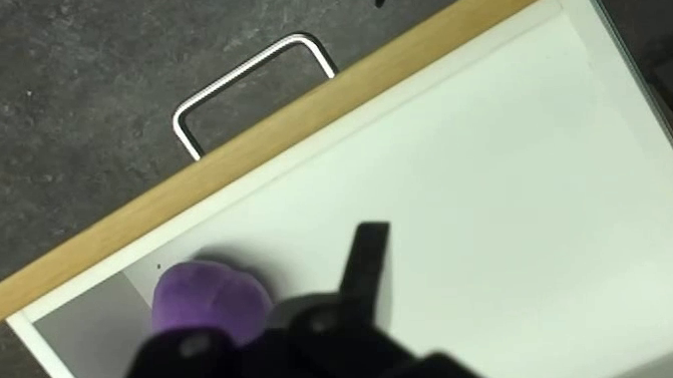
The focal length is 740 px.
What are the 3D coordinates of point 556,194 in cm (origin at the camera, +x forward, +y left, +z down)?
(44.6, -13.7, 0.3)

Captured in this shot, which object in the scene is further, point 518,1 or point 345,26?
point 345,26

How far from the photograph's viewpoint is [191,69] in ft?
4.222

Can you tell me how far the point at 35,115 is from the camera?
1.413 m

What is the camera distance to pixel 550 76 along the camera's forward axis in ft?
1.391

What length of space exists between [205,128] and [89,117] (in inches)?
8.54

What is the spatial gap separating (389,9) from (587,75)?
759 millimetres

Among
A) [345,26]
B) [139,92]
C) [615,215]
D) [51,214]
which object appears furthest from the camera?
[51,214]

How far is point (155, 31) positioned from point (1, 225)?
533 mm

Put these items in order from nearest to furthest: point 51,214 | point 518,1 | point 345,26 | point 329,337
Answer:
point 329,337 → point 518,1 → point 345,26 → point 51,214

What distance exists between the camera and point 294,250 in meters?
0.512

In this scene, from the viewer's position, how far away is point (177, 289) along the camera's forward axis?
0.502 m

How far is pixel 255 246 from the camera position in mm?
519

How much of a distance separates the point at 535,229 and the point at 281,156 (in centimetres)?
17.2

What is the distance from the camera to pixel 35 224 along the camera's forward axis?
4.943 ft

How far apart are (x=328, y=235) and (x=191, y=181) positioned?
13.1 centimetres

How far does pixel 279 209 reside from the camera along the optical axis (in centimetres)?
50.3

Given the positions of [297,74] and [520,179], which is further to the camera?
[297,74]

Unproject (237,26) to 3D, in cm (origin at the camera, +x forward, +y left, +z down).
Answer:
(123.3, 16.0, -26.8)

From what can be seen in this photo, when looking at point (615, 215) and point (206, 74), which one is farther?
point (206, 74)

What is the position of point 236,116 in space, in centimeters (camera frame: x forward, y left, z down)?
(129.8, 16.8, -12.5)

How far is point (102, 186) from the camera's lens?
1.433 meters

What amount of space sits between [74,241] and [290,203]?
0.135 m
